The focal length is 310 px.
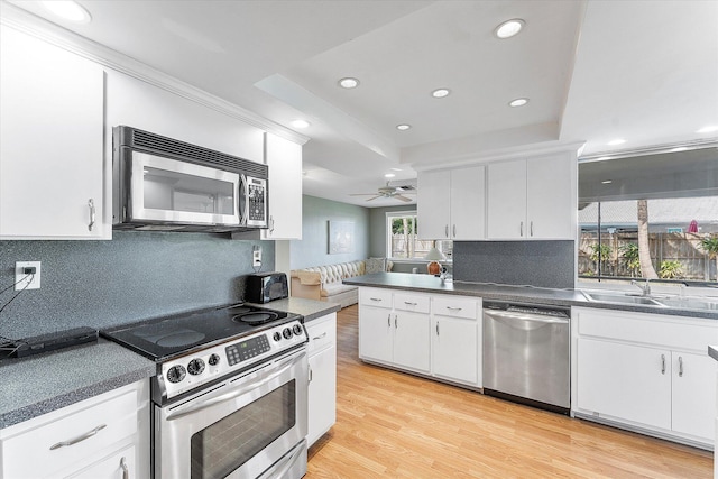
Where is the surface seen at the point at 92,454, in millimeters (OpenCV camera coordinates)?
(-930, 752, 1082)

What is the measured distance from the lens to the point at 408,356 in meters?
3.28

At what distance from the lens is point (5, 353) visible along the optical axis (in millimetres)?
1239

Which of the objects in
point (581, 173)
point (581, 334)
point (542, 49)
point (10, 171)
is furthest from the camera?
point (581, 173)

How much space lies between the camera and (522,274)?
10.7ft

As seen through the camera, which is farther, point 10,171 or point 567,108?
point 567,108

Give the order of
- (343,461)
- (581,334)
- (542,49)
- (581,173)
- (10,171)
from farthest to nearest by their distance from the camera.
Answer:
(581,173) → (581,334) → (343,461) → (542,49) → (10,171)

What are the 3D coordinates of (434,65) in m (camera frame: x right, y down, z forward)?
(0.46, -1.05, 1.87)

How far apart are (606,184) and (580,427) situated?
2295mm

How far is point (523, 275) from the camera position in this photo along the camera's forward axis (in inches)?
128

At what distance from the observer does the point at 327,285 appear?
21.4 ft

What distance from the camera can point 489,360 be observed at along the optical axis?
2861mm

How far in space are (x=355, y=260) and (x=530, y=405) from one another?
5.76 m

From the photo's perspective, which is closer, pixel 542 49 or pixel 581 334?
pixel 542 49

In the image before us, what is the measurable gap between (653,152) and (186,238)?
407 centimetres

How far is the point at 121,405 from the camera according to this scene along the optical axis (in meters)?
1.16

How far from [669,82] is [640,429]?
94.8 inches

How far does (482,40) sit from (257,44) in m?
1.15

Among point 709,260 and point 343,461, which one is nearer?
point 343,461

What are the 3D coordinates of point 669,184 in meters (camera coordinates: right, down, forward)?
(2.89, -0.51, 2.89)

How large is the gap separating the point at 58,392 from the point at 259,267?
1.57 metres

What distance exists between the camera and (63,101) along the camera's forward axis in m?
1.30

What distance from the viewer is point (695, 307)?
241cm
